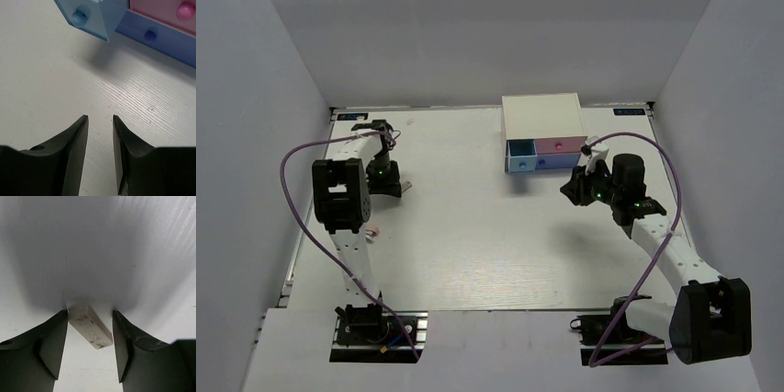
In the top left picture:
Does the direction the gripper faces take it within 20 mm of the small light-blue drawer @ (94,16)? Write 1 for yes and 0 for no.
0
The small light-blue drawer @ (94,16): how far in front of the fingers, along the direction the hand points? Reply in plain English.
Along the gripper's pointing direction, the small light-blue drawer @ (94,16) lies ahead of the fingertips by 11.2 cm.
